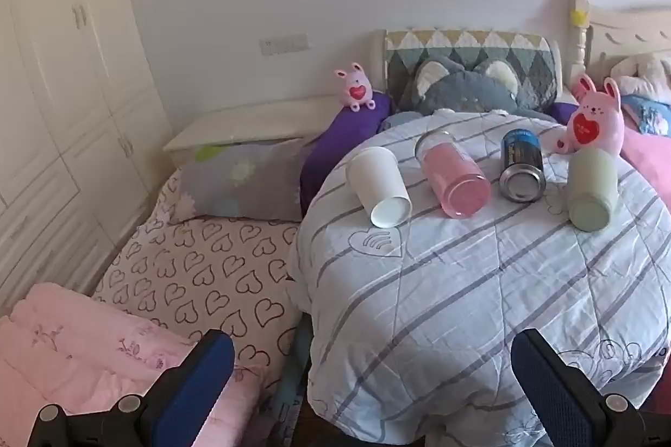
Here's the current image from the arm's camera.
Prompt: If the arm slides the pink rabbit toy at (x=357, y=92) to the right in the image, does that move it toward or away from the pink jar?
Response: toward

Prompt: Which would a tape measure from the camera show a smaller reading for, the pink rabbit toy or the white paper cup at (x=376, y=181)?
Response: the white paper cup

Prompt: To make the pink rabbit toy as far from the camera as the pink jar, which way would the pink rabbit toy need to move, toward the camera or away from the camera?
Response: toward the camera

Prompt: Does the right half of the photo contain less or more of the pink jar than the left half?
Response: more

